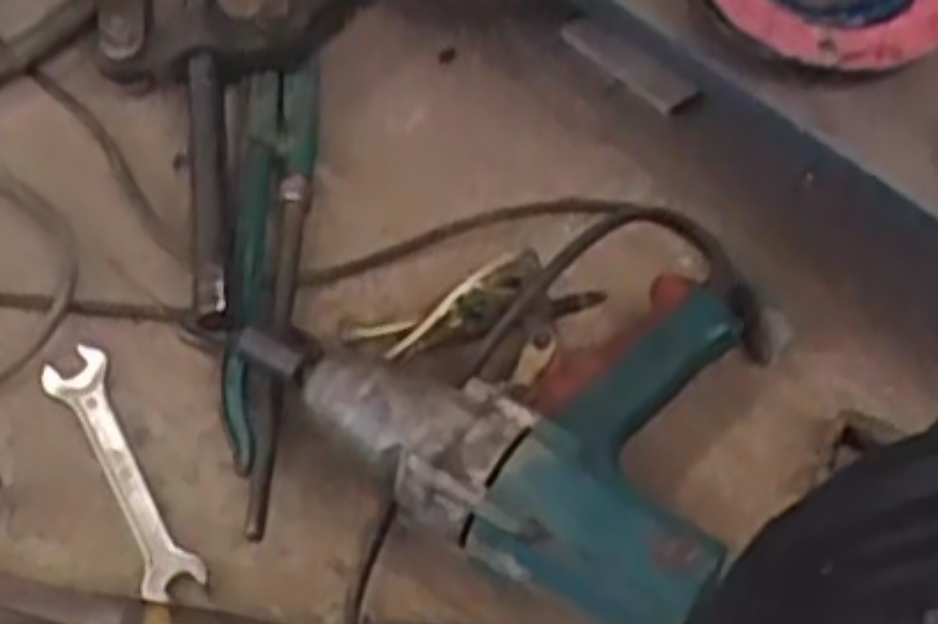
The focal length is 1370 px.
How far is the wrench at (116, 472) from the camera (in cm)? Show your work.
Edge pixels: (51, 363), (164, 602)
True size across the line of sight ≈ 14.8 cm
Size in pixels = √((164 - 51)² + (602 - 363)²) = 264 px
Distance = focal length · true size / size in pixels = 1370 · 14.8 / 264 = 76.8 cm
